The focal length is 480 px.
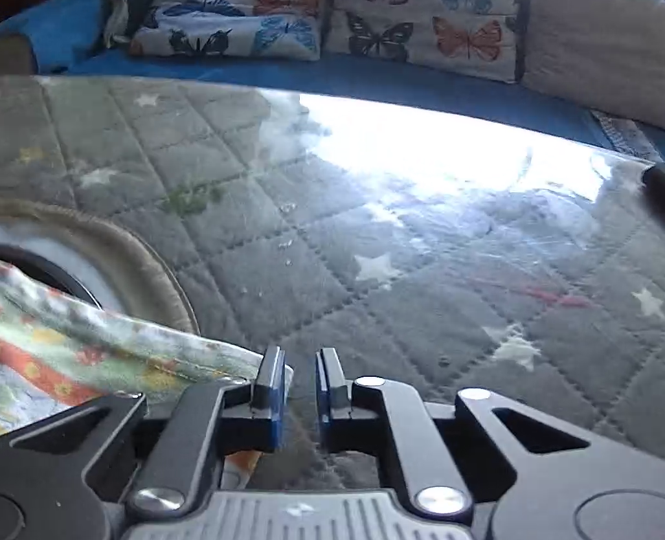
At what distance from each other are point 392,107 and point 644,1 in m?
1.445

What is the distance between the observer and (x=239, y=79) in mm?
1194

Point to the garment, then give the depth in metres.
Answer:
(7, 346), 0.172 metres

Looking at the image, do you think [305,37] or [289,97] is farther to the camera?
[305,37]

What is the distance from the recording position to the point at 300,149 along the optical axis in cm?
30.6

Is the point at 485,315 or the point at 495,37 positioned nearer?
the point at 485,315

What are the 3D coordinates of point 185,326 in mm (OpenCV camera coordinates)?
(-62, 24, 197)

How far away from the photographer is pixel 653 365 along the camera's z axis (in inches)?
7.67

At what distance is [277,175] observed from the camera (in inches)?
11.17

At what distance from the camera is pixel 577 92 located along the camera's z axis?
130.6 cm

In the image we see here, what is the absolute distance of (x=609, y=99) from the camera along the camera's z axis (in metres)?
1.281

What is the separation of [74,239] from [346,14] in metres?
1.395

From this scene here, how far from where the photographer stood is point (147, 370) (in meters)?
0.175

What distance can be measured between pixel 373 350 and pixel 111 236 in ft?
0.481

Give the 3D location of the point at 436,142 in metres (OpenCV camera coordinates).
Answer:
(0.075, -0.090, 0.330)

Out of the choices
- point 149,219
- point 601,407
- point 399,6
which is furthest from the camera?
point 399,6

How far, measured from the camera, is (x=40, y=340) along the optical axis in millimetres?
180

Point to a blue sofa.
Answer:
(428, 79)

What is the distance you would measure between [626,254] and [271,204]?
0.215 m
